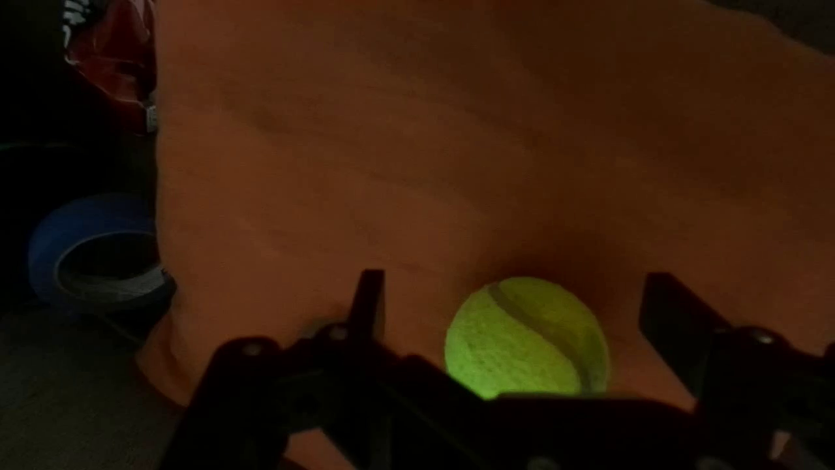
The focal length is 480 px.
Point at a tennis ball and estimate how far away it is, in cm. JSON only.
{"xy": [522, 340], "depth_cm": 16.4}
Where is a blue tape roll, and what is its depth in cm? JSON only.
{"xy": [98, 254], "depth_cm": 36.6}
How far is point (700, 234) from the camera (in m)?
0.19
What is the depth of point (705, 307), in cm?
13.1
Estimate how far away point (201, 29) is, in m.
0.21
